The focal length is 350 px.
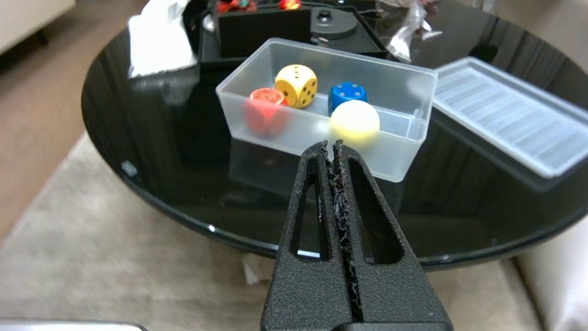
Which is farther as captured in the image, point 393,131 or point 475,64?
point 475,64

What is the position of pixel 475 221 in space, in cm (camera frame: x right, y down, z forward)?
(20.3, 6.2, 39.7)

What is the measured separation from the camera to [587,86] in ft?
1.990

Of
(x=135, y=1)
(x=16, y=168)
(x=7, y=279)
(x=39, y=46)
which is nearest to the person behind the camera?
(x=7, y=279)

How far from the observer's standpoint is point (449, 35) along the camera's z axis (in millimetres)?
759

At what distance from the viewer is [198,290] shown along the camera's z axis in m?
0.758

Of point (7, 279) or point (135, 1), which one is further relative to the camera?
point (135, 1)

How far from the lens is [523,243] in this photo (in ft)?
1.251

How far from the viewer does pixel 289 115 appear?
412 mm

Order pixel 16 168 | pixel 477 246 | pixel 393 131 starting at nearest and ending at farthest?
1. pixel 477 246
2. pixel 393 131
3. pixel 16 168

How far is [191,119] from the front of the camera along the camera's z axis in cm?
51.0

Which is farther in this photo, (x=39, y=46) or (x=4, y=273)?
(x=39, y=46)

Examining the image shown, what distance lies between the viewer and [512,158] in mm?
476

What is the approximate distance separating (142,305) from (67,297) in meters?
0.163

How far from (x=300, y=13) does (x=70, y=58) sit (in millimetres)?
1378

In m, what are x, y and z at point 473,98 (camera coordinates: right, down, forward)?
(0.292, -0.110, 0.576)

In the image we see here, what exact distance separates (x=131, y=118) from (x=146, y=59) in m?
0.132

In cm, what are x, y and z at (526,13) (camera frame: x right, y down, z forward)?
(84.9, -55.6, 128.2)

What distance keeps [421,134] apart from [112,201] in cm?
84.1

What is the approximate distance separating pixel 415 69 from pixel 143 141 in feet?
1.250

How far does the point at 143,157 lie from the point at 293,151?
19.0cm

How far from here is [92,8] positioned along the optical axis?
1.962 meters

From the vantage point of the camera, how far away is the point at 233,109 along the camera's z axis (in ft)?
1.445
